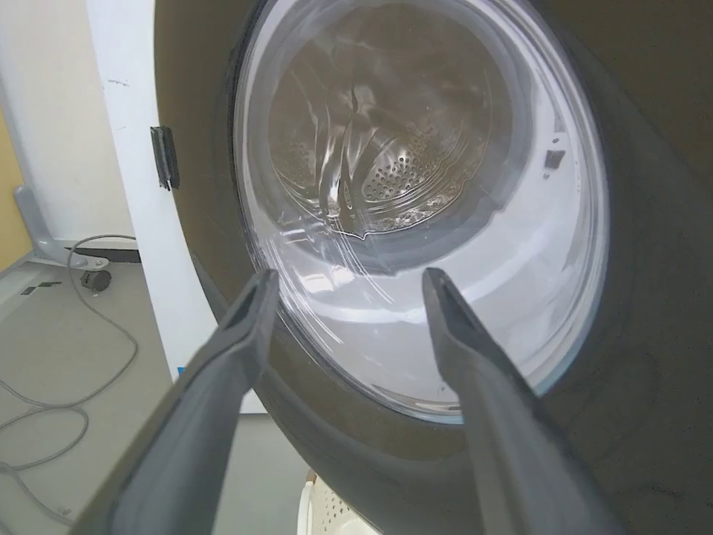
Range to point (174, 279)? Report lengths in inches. 18.4in
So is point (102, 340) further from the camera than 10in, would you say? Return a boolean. true
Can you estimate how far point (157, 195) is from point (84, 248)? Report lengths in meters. 0.784m
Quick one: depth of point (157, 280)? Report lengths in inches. 18.5in
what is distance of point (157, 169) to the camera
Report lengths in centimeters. 36.4cm
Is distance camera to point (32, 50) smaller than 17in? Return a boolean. false
